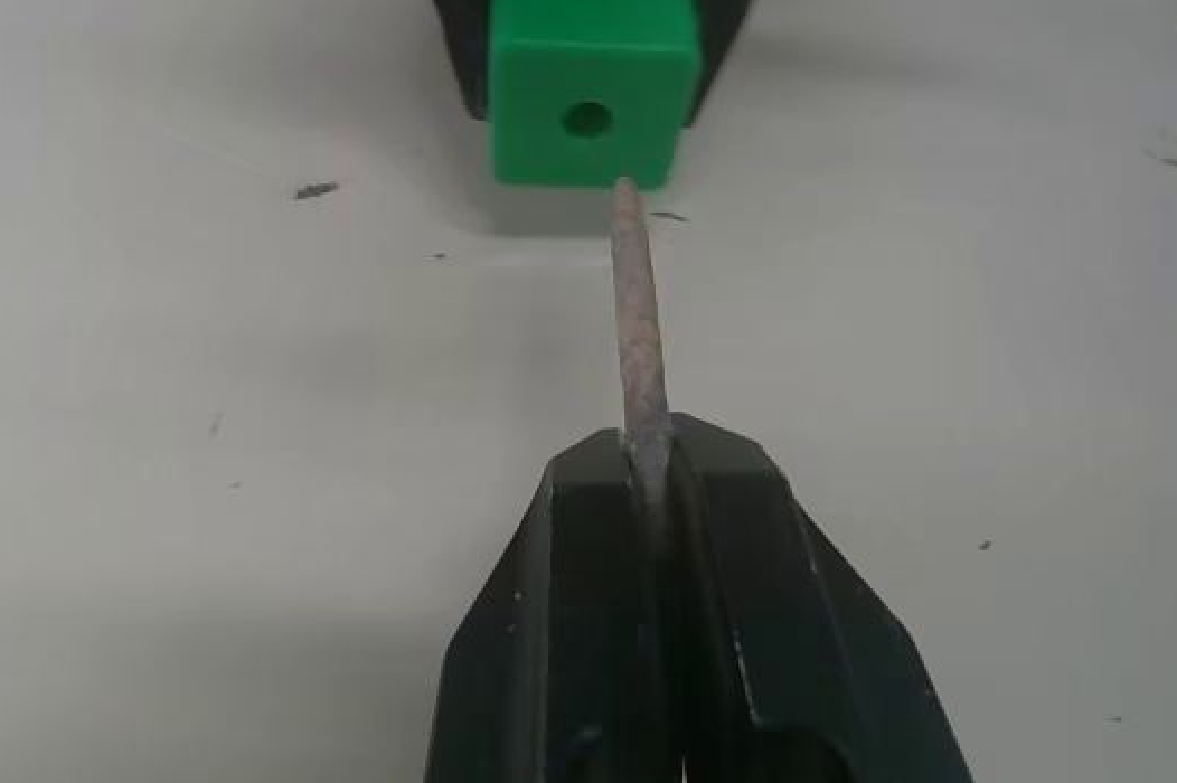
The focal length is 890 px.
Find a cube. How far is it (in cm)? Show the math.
Pixel: (594, 61)
Edge pixels: (491, 46), (699, 55)
Span in pixels = √((699 - 491)² + (55 - 46)²) = 208 px
Actual span ≈ 2.8 cm
Depth = focal length · actual span / span in pixels = 890 · 2.8 / 208 = 12.0 cm
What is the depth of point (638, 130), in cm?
12.8
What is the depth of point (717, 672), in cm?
6.3
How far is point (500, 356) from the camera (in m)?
0.131
